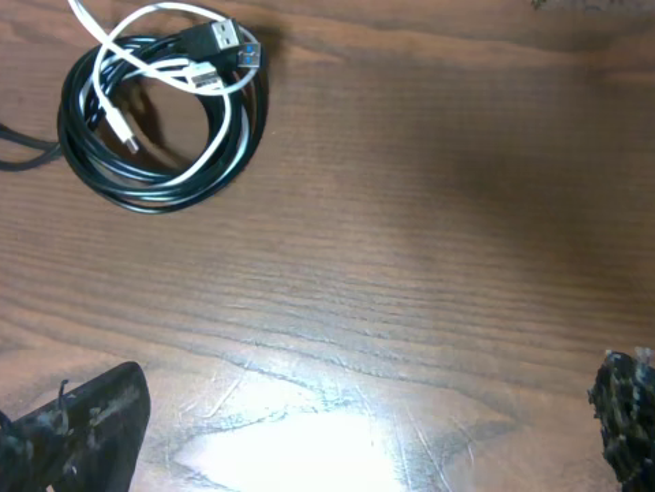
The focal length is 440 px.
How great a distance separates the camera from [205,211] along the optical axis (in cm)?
25.1

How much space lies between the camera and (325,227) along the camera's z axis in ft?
0.778

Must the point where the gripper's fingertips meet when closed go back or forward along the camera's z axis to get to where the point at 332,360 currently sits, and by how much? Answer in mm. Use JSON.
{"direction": "forward", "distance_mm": 137}

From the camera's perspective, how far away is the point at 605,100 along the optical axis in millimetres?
214

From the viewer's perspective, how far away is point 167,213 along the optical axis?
0.250 m

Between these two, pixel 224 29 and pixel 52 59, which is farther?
pixel 52 59

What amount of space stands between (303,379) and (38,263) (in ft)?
0.554

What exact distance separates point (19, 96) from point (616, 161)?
0.340 metres

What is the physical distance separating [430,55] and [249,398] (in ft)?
0.678

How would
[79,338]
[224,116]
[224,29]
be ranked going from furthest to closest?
[79,338] > [224,116] > [224,29]

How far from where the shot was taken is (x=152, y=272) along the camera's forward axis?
25.4cm

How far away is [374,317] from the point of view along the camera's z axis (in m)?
0.229

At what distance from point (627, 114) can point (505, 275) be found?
0.103m

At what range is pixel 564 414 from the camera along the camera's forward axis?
0.207m

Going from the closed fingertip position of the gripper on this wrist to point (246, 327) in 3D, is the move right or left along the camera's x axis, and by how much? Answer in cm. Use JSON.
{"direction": "left", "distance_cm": 5.0}

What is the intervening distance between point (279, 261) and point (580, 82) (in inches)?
7.20

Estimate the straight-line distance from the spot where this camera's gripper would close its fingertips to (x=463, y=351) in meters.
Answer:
0.140

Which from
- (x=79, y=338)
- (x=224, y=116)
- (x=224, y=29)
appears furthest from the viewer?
(x=79, y=338)

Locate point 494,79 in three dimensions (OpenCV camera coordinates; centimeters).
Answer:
(8.8, -8.7, 22.5)

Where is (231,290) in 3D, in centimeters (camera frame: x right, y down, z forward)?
(-5.1, 2.4, 24.5)

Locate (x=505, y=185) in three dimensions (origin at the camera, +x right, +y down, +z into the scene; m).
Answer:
(0.092, -0.031, 0.221)

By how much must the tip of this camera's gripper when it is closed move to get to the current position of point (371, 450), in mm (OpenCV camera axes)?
(15, 69, 129)

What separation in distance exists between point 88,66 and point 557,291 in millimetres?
267

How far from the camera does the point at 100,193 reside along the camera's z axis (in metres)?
0.237

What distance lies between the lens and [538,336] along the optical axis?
8.35 inches

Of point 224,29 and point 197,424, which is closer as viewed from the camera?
point 224,29

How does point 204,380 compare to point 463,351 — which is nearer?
point 463,351
